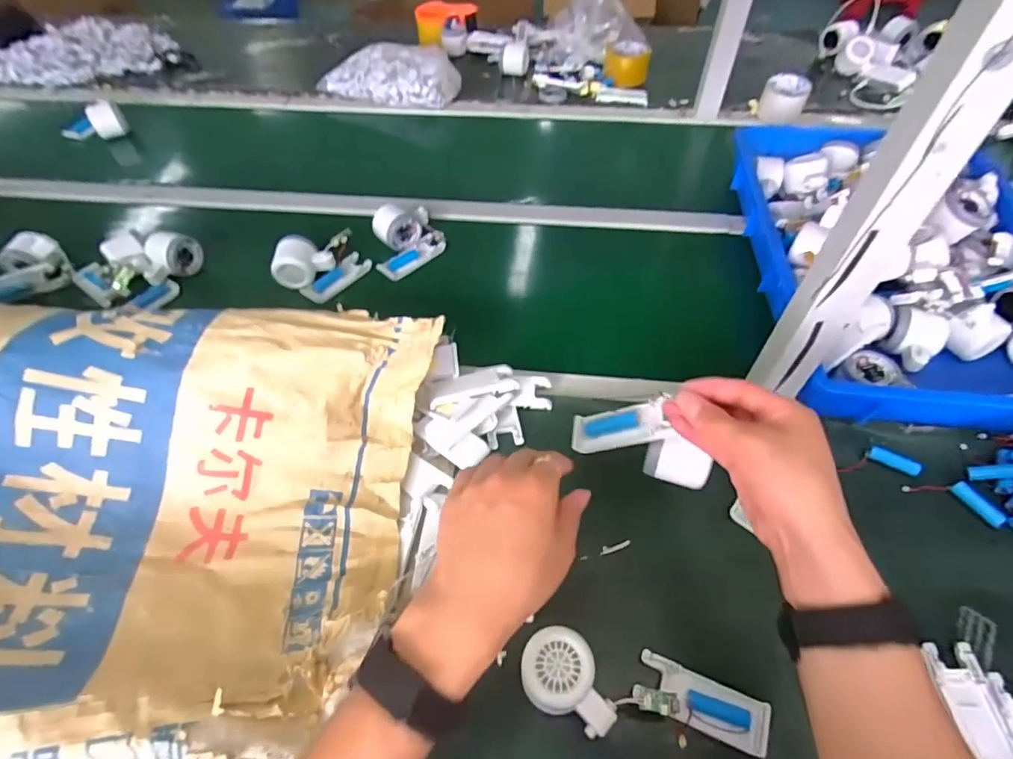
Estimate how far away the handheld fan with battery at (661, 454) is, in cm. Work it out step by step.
Edge pixels: (574, 418), (712, 465)
Actual size ≈ 13.1 cm
Size in pixels = √((712 − 574)² + (465 − 418)²) = 146 px
Focal length ≈ 520 px
Distance from the camera = focal length × actual size / size in pixels = 520 × 13.1 / 146 = 46.7 cm
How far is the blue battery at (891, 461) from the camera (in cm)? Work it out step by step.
Edge pixels: (868, 450), (921, 472)
Actual size ≈ 6.2 cm
Size in pixels = √((921 − 868)² + (472 − 450)²) = 57 px
Distance from the camera = focal length × actual size / size in pixels = 520 × 6.2 / 57 = 56.6 cm
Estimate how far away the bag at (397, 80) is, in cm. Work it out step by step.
Edge pixels: (322, 77), (460, 90)
Actual size ≈ 28.8 cm
Size in pixels = √((460 − 322)² + (90 − 77)²) = 139 px
Distance from the camera = focal length × actual size / size in pixels = 520 × 28.8 / 139 = 107.7 cm
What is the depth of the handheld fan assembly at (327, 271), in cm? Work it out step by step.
Edge pixels: (270, 265), (372, 265)
Actual size ≈ 14.8 cm
Size in pixels = 372 − 270 = 102 px
Distance from the camera = focal length × actual size / size in pixels = 520 × 14.8 / 102 = 75.5 cm
